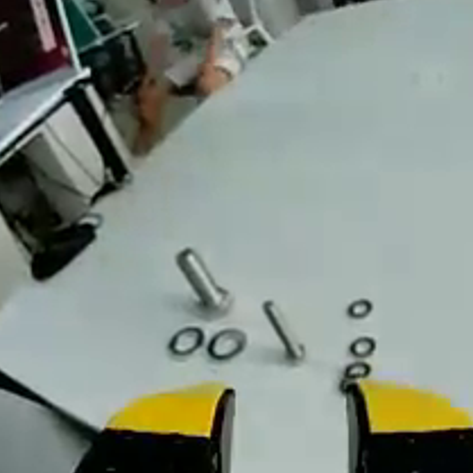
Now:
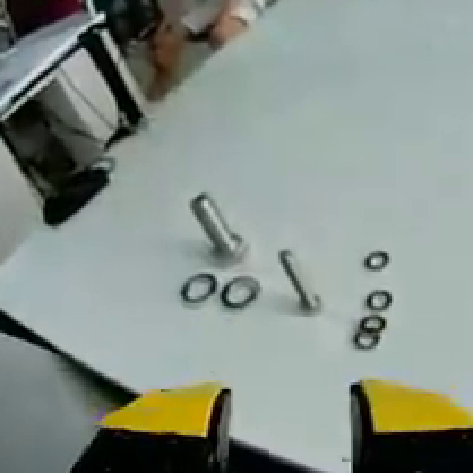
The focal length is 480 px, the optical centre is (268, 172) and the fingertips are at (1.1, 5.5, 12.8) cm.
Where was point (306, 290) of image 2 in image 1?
[291, 340]
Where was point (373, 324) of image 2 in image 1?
[358, 370]
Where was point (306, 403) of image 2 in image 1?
[295, 450]
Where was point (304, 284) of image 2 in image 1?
[289, 333]
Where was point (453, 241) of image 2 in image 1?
[434, 283]
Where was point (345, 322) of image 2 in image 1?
[329, 370]
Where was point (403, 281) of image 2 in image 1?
[387, 327]
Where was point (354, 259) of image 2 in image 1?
[337, 308]
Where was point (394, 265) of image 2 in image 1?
[377, 311]
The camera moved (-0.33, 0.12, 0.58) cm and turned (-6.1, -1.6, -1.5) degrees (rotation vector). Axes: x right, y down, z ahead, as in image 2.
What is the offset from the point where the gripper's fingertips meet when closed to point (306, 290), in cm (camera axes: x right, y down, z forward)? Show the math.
Same point in image 1: (291, 340)
Lens distortion: small
Corrected for the turn = (291, 340) rotated by (6.1, 1.6, 1.5) degrees = (300, 285)
Disparity in x = 300 − 306 = -6 px, too small to triangulate
Estimated depth ≈ 33.3 cm
Right of the camera ≈ 2.7 cm
Down from the camera ≈ 8.4 cm
Offset = (right, down, depth) − fingertips = (2.7, 8.4, 33.3) − (1.1, 5.5, 12.8) = (1.6, 2.9, 20.5) cm
Between the fingers? no
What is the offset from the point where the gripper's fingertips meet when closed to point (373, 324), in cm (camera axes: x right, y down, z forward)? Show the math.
Same point in image 1: (358, 370)
Lens distortion: too large to triangulate
Estimated depth ≈ 31.3 cm
Right of the camera ≈ 7.2 cm
Down from the camera ≈ 10.5 cm
Offset = (right, down, depth) − fingertips = (7.2, 10.5, 31.3) − (1.1, 5.5, 12.8) = (6.1, 5.0, 18.5) cm
Between the fingers? no
